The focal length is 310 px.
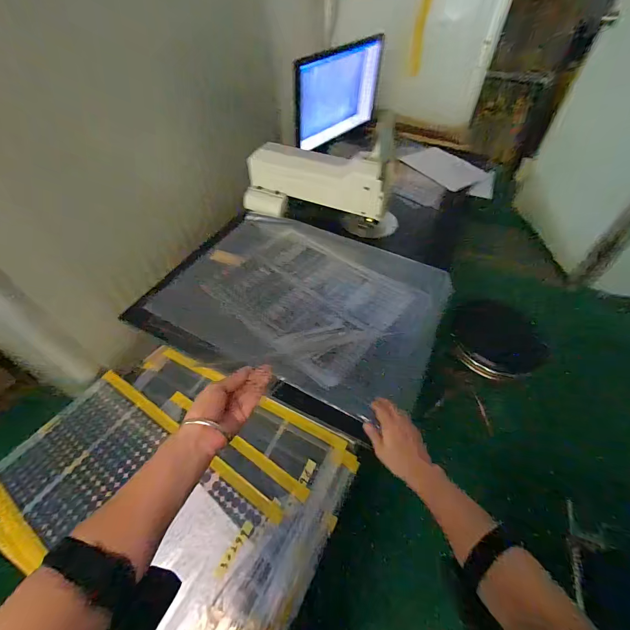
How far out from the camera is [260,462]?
0.75m

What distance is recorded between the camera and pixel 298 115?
1.06 meters

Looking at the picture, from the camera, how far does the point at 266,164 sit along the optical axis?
103.7cm

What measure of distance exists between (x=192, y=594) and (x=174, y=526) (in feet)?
0.41

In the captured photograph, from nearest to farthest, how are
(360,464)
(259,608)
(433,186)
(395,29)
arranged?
(259,608)
(360,464)
(433,186)
(395,29)

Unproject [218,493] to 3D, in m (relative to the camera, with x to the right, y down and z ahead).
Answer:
(-0.221, 0.411, 0.718)

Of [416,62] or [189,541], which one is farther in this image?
[416,62]

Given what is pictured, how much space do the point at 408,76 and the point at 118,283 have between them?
1616 millimetres

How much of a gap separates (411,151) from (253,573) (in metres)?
1.79

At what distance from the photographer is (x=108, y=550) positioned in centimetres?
26.7

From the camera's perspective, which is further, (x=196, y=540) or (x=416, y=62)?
(x=416, y=62)

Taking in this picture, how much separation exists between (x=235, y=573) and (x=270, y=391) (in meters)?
0.37

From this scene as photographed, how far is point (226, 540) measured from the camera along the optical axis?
66.9 cm

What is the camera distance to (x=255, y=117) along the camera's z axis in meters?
1.46

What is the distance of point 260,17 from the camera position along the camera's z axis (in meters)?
1.26

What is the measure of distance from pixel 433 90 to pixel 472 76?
171mm

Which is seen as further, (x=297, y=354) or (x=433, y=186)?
(x=433, y=186)

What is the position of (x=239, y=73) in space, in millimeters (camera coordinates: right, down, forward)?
(-321, -1025, 1323)

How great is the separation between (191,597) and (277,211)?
40.83 inches

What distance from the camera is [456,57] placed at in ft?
4.66

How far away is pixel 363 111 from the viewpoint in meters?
1.29

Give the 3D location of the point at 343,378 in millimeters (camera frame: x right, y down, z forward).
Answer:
(63, 139, 682)

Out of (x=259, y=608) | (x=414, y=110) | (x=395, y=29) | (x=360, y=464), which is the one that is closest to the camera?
(x=259, y=608)
